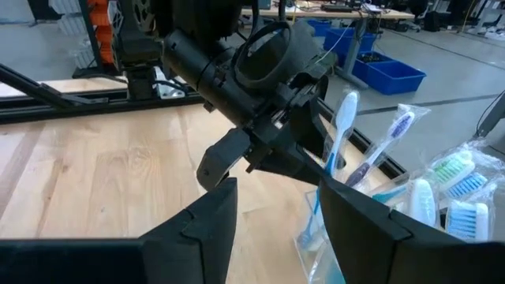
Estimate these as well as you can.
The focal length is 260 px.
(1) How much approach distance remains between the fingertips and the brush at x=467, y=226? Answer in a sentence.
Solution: In the gripper's forward direction, the gap from the tips to the brush at x=467, y=226 measures 1.5 cm.
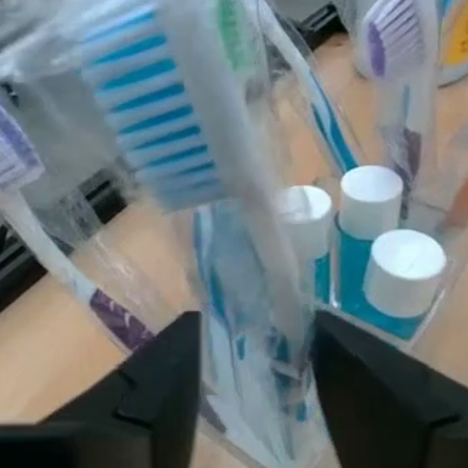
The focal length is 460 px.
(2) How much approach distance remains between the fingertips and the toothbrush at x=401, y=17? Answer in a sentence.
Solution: In the gripper's forward direction, the gap from the tips to the toothbrush at x=401, y=17 measures 2.3 cm.
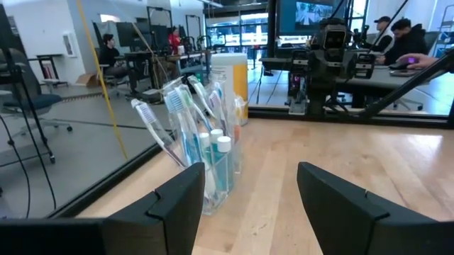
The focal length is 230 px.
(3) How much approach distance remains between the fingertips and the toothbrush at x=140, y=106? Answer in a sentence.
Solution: In the gripper's forward direction, the gap from the tips to the toothbrush at x=140, y=106 measures 21.1 cm.
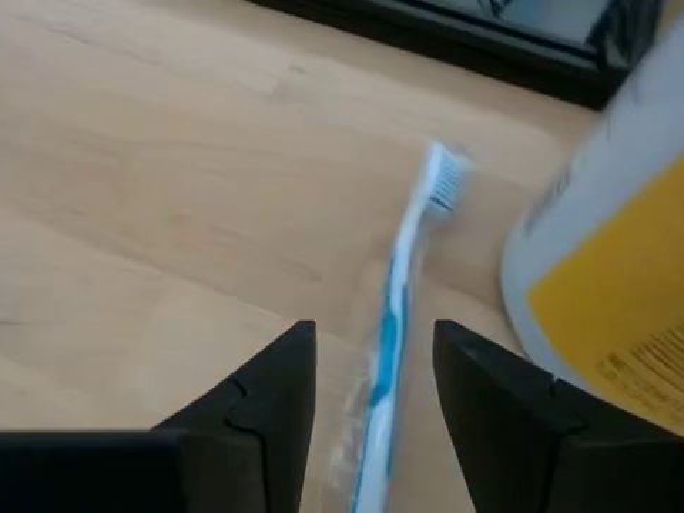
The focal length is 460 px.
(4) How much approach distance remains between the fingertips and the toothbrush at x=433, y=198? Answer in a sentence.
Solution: In the gripper's forward direction, the gap from the tips to the toothbrush at x=433, y=198 measures 9.0 cm.
